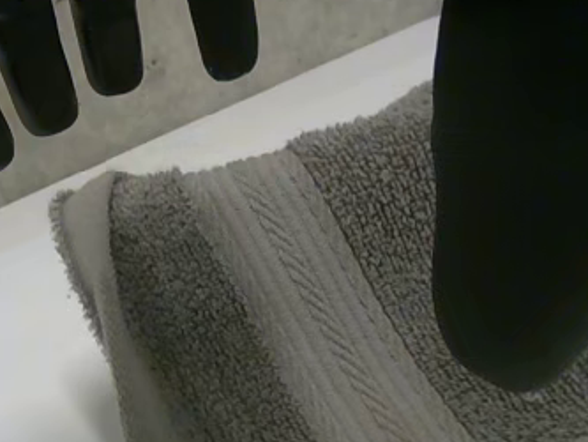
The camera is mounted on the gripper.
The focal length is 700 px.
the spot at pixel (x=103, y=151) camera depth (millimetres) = 736
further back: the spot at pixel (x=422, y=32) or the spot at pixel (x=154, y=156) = spot at pixel (x=422, y=32)
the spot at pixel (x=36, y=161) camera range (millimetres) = 694
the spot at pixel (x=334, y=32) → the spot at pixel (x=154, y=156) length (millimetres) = 315
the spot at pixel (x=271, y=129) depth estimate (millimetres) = 727
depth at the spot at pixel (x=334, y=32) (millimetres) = 903
